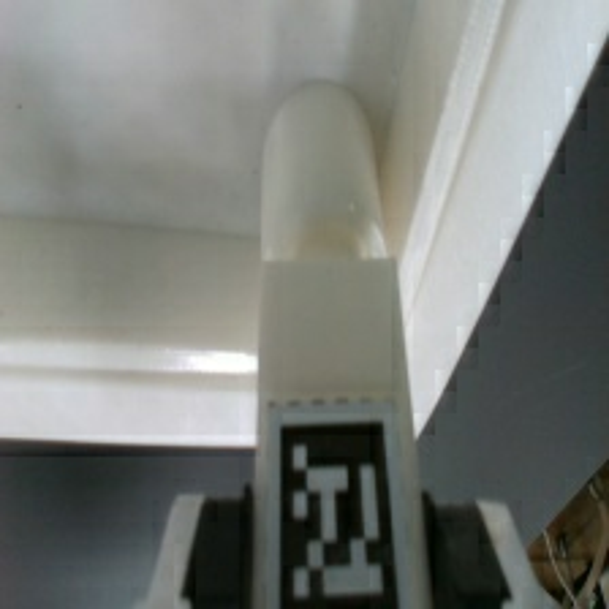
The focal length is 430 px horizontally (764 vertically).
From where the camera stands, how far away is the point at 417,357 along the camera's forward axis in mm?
130

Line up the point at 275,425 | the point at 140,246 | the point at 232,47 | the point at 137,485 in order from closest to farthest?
the point at 275,425 → the point at 232,47 → the point at 140,246 → the point at 137,485

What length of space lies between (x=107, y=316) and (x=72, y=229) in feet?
0.073

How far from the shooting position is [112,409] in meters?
0.128

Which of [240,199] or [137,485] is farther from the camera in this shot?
[137,485]

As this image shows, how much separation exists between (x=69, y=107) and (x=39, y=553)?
192 millimetres

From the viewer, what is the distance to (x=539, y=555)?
224.1cm

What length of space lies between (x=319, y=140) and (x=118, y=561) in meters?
0.217

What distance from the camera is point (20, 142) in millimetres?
116

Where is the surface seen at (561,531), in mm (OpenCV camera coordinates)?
(1295, 669, 2208)

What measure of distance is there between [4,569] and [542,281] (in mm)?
297

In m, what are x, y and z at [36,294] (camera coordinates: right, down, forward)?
(-0.075, -0.001, 0.118)

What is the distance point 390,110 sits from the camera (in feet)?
0.400

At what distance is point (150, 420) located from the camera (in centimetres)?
13.3

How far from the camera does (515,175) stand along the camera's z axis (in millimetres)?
99

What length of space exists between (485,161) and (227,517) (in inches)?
2.76

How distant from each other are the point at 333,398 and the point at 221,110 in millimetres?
64

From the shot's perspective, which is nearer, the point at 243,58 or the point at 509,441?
the point at 243,58

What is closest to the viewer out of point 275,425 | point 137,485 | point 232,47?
point 275,425

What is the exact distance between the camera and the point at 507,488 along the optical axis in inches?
10.05

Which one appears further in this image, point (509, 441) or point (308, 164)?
point (509, 441)

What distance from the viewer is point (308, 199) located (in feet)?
0.349

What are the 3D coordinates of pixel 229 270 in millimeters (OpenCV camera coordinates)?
(-25, -5, 134)
